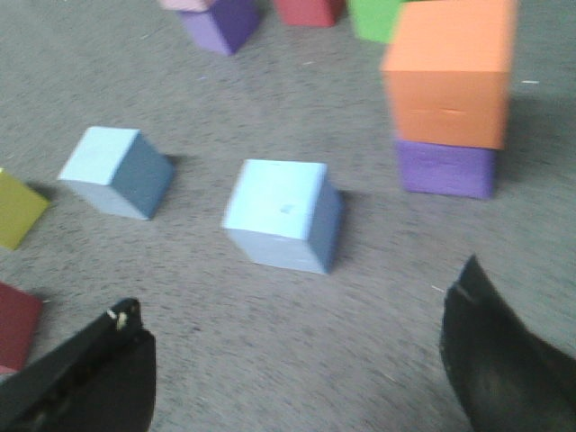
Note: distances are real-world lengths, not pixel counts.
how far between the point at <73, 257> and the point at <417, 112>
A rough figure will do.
About 33 centimeters
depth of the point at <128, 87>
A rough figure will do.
About 54 centimeters
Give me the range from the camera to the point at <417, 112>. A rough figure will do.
About 27 centimeters
